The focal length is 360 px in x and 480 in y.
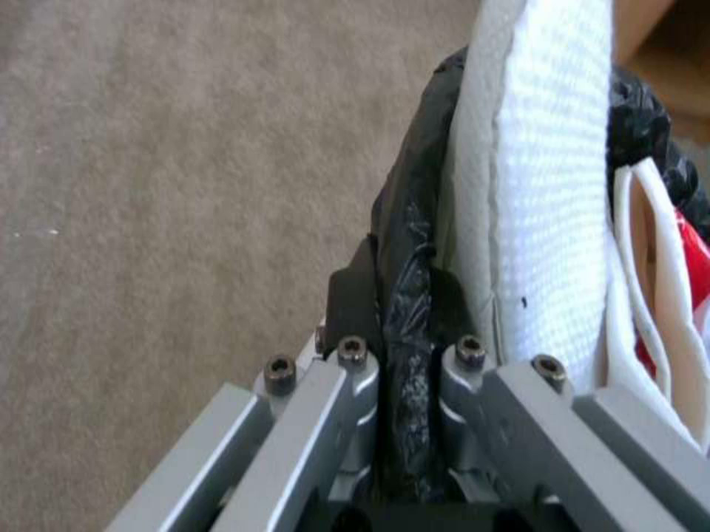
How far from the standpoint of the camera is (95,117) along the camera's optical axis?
0.459 metres

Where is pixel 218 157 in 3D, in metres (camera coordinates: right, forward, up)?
(-0.184, 0.484, 0.108)

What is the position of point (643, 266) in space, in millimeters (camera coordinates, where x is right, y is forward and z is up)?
(106, 133, -1)

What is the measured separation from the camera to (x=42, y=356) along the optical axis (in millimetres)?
340

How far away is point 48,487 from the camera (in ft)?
0.995

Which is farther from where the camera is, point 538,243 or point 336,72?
point 336,72

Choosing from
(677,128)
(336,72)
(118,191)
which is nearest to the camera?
(118,191)

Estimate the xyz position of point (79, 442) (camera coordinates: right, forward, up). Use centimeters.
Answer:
(-24.9, 32.1, -12.0)

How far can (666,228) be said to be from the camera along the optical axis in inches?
4.86

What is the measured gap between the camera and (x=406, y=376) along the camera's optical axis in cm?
9.0

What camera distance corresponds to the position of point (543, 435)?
64mm

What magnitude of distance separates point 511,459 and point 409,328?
3.3cm

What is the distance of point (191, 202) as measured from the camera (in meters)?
0.447

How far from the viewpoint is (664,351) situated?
12.8 centimetres

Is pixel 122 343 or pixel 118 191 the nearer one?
pixel 122 343

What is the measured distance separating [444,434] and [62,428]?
37.7 centimetres

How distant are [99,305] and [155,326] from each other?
0.192 ft

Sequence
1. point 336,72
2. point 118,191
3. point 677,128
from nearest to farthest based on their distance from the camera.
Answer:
point 118,191
point 336,72
point 677,128

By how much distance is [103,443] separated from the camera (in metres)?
0.325

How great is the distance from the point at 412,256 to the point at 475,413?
36 millimetres

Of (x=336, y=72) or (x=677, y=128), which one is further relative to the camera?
(x=677, y=128)

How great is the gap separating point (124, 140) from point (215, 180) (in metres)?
0.119

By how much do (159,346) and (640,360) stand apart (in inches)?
15.40
